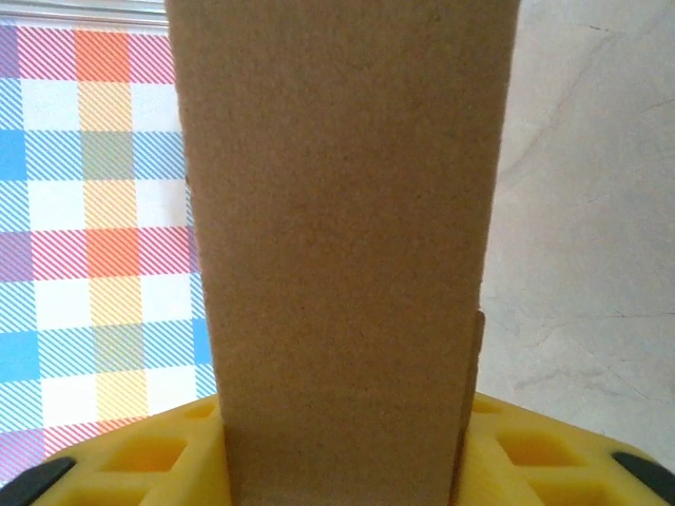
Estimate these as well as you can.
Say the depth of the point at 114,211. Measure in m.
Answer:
I'd estimate 0.738m.
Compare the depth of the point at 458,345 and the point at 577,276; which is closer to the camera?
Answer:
I'd say the point at 458,345.
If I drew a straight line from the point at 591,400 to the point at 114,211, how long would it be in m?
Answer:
My estimate is 0.750m.
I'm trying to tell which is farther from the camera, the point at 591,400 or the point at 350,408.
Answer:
My answer is the point at 591,400.
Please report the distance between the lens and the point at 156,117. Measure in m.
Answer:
Roughly 0.752m.
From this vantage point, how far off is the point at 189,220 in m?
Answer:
The depth is 0.769m.
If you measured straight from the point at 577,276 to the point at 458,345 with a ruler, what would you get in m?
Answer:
Close to 0.289m.
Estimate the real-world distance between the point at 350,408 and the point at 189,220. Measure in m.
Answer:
I'd say 0.756m.
